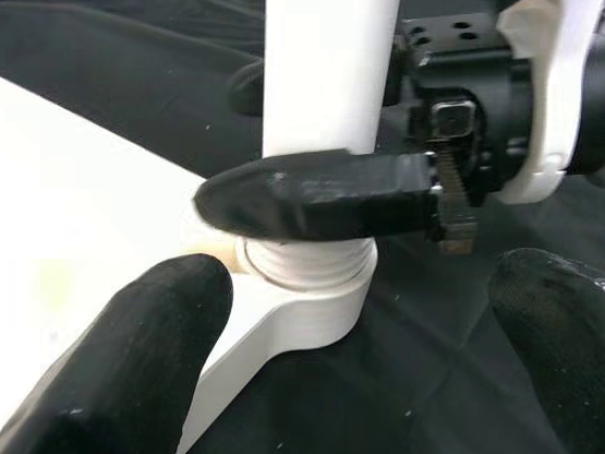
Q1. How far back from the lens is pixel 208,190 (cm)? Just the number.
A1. 13.3

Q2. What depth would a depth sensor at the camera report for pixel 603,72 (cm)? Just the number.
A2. 13.1

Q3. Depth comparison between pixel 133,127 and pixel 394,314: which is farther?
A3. pixel 133,127

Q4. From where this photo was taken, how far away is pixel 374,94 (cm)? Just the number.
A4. 13.0

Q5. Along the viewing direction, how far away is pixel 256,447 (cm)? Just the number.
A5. 17.1

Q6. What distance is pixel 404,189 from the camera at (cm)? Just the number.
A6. 11.3

